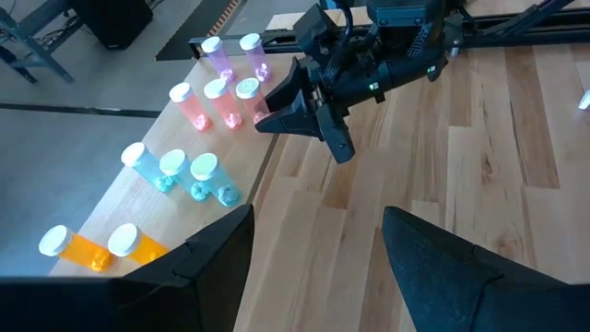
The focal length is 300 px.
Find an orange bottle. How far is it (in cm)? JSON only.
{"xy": [62, 243], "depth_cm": 26.0}
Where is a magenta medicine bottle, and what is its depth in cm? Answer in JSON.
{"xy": [251, 41], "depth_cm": 37.5}
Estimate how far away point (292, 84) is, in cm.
34.0
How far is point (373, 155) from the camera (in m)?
0.48
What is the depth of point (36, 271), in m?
1.59
